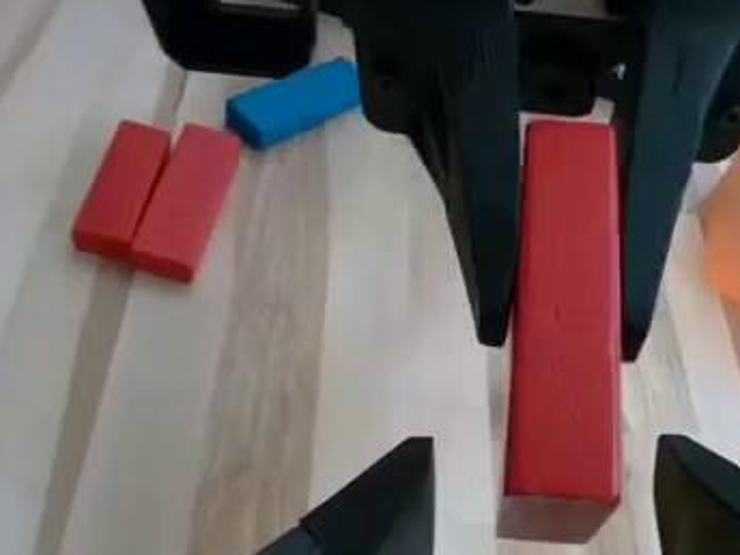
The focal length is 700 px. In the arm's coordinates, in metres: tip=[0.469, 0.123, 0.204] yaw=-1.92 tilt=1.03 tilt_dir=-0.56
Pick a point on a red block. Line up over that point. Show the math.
Red block: at (560, 495)
Going straight down, the gripper lands at: (540, 471)
Gap right in the picture: about -0.007 m (measured parallel to the ground, though from here the point appears right of the landing spot)
Gap up in the picture: about -0.013 m
Picture right, in the arm's axes = (cos(yaw), sin(yaw)) = (cos(-1.92), sin(-1.92)) = (-0.342, -0.940)
Picture up, in the arm's axes = (-sin(yaw), cos(yaw)) = (0.940, -0.342)
Move = gap right * picture right + gap up * picture up = -0.007 * (-0.342, -0.940) + (-0.013) * (0.940, -0.342) = (-0.010, 0.011) m
New position = tip + move = (0.469, 0.123) + (-0.010, 0.011) = (0.459, 0.134) m
Length of the move = sqrt((-0.010)^2 + 0.011^2) = 0.015 m
Lined up before moving (within 0.02 m)? 0.015 < 0.02, so yes
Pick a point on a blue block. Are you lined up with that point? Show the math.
Blue block: at (297, 102)
Going straight down, the gripper lands at: (540, 471)
Gap right in the picture: about -0.060 m
Gap up in the picture: about 0.307 m
Picture right, in the arm's axes = (cos(yaw), sin(yaw)) = (cos(-1.92), sin(-1.92)) = (-0.342, -0.940)
Picture up, in the arm's axes = (-sin(yaw), cos(yaw)) = (0.940, -0.342)
Move = gap right * picture right + gap up * picture up = -0.060 * (-0.342, -0.940) + 0.307 * (0.940, -0.342) = (0.309, -0.049) m
New position = tip + move = (0.469, 0.123) + (0.309, -0.049) = (0.778, 0.074) m
Length of the move = sqrt(0.309^2 + (-0.049)^2) = 0.313 m
Lined up (within 0.02 m)? 0.313 >= 0.02, so no
